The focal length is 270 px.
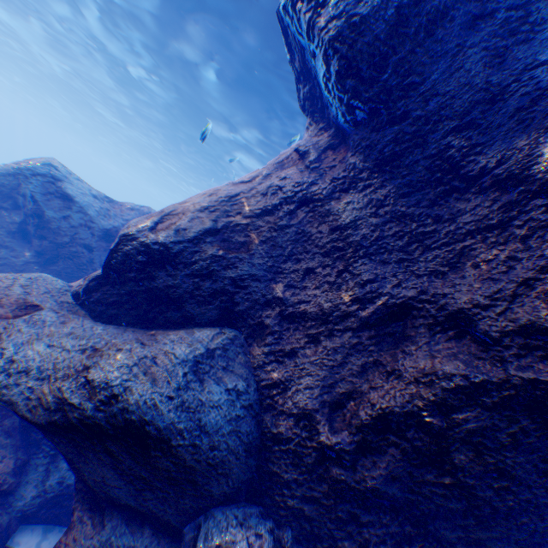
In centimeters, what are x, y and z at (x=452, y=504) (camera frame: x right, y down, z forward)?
(169, 218, 259)

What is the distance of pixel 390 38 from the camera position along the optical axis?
3043 mm

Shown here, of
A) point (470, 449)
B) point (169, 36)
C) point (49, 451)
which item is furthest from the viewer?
point (169, 36)

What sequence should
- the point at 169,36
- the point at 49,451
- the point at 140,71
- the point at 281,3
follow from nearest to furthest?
the point at 281,3
the point at 49,451
the point at 169,36
the point at 140,71

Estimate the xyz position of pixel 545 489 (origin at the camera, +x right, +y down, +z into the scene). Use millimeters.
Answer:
(2271, 1799, 2289)

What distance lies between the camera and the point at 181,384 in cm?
299

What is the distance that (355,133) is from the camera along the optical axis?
3.67 meters

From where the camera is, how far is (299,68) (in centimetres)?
438

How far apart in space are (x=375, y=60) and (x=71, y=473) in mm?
7156

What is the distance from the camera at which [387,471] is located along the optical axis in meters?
2.72

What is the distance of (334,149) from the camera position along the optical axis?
4.16m

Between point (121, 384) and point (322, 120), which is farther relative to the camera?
point (322, 120)

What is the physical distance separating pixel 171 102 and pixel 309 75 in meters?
17.0

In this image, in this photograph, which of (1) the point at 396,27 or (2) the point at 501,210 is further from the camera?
(1) the point at 396,27

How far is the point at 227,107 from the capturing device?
48.4 feet

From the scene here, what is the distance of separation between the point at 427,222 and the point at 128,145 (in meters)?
40.5

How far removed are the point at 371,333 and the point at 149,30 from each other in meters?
16.3

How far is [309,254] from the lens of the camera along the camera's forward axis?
12.7 feet

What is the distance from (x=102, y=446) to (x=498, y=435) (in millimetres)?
3738

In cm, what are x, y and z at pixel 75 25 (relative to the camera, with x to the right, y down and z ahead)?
(-1096, -1376, 1516)

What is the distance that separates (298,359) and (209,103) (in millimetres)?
16370

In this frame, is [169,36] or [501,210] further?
[169,36]

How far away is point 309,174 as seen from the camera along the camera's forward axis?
165 inches
